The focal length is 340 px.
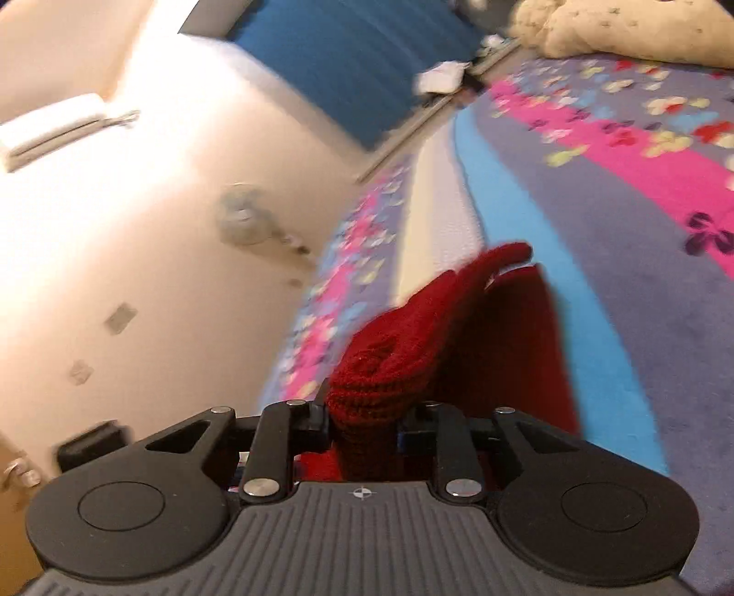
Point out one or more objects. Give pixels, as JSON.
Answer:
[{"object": "red knit garment", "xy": [404, 362]}]

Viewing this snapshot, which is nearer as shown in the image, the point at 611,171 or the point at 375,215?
the point at 611,171

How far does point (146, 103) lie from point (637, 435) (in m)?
3.13

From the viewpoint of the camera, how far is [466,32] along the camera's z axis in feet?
6.13

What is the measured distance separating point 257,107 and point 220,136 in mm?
366

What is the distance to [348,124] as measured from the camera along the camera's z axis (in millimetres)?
2556

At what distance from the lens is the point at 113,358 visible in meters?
1.28

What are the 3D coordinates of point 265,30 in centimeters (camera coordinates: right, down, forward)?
(-81.6, -228.1, 207.2)

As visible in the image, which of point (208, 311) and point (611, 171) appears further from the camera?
point (208, 311)

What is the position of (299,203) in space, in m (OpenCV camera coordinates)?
(-0.462, -0.737, 2.350)

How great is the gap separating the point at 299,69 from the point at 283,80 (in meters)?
0.16

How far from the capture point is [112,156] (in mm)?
1762

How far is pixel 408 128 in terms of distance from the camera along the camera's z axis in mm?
2030

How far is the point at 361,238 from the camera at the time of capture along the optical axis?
3.775 ft

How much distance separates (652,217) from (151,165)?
2696mm

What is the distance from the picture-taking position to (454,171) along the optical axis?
2.844 ft

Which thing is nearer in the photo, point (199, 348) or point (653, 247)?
point (653, 247)

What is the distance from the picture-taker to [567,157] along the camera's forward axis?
0.47 metres
